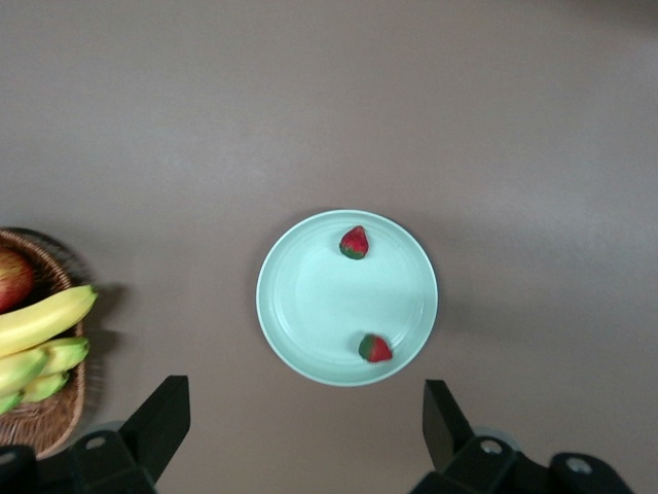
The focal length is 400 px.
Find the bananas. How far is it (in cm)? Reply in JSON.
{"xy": [41, 319], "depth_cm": 39.9}
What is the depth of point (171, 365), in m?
0.479
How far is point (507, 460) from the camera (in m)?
0.099
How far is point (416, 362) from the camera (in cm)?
47.3
